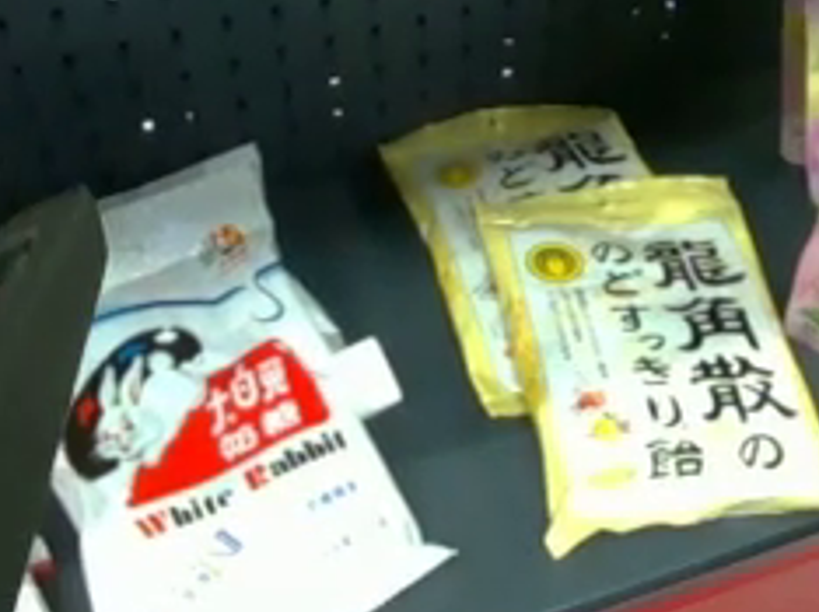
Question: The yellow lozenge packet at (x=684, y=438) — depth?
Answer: 18.8 in

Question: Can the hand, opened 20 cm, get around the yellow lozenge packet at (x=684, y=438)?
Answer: yes

